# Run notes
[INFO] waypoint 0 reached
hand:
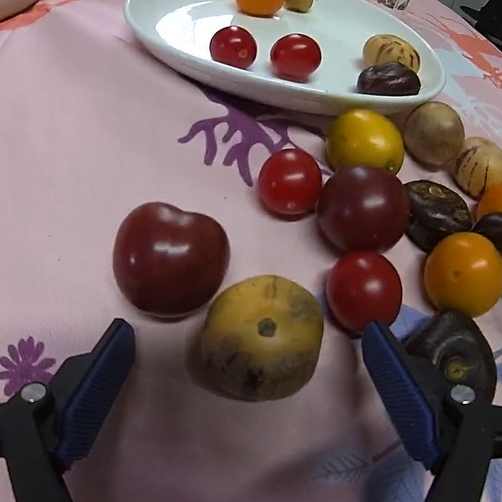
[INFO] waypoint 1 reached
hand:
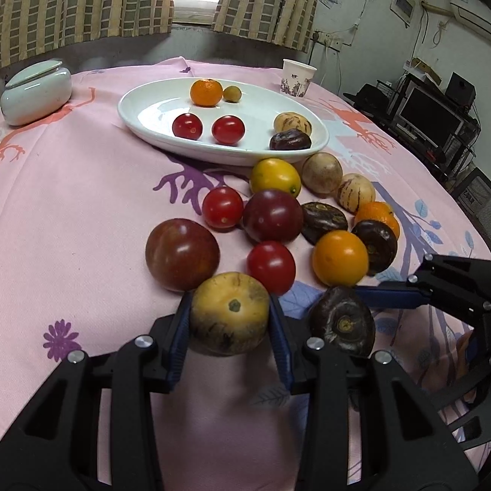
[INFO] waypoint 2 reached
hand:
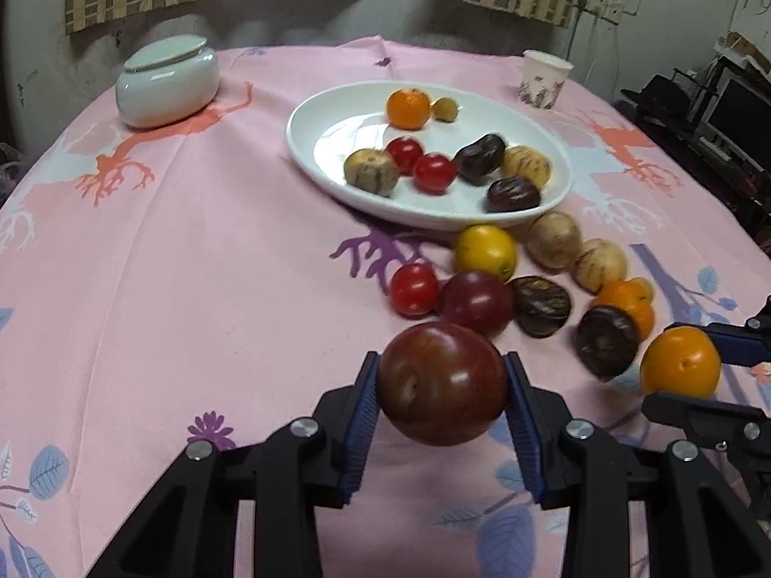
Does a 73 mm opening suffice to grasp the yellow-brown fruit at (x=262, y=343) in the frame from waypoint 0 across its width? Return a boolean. true
